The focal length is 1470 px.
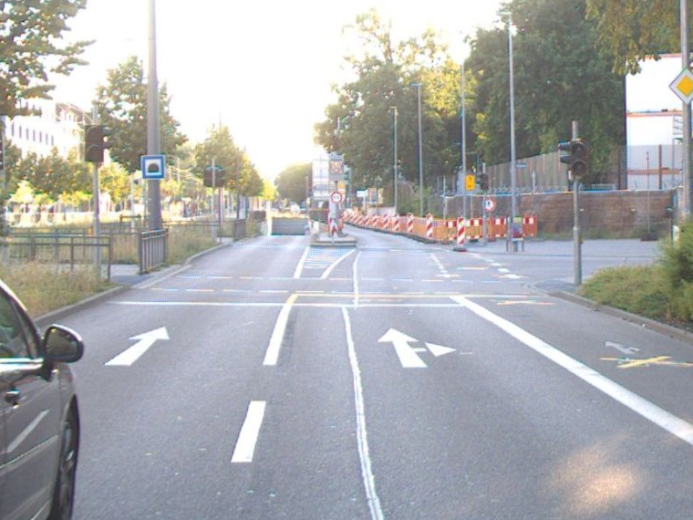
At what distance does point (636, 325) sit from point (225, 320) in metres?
5.82

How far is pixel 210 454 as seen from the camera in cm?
952

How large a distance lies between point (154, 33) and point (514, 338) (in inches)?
934

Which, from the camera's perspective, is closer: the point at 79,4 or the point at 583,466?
the point at 583,466

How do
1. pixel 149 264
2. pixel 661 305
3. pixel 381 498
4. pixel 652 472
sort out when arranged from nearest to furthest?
pixel 381 498 < pixel 652 472 < pixel 661 305 < pixel 149 264

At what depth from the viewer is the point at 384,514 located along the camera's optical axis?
774 centimetres

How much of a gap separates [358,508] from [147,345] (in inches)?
386

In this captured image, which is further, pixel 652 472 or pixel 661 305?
pixel 661 305

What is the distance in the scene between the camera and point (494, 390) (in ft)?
43.5

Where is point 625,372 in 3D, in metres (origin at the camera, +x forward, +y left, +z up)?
(14.63, -2.79, -1.08)

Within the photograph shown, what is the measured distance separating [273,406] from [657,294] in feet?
38.3

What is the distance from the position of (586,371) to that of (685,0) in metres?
11.3

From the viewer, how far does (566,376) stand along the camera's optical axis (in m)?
14.4

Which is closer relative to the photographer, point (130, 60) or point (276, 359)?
point (276, 359)

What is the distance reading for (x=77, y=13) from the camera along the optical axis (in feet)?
71.9

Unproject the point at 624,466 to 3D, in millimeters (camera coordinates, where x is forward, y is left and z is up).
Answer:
(9026, -1715, -1223)

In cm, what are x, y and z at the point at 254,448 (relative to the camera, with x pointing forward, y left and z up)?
(992, 59, -118)

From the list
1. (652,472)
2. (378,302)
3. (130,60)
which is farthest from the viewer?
(130,60)

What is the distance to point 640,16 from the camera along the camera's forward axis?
83.8 feet

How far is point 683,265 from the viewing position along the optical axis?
20785 mm

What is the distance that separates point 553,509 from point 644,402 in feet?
15.9

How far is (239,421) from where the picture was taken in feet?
36.5

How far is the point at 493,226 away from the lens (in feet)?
224
